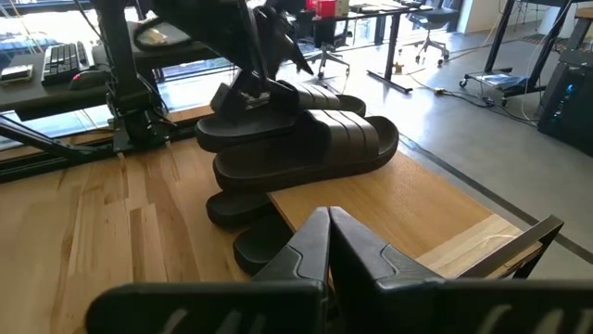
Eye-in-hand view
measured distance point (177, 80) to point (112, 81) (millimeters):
2808
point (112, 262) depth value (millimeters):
452
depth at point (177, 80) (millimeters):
3164
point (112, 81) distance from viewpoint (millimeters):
621
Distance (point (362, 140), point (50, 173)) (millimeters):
680
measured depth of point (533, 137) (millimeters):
2348
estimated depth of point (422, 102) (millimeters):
2913
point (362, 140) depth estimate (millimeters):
377
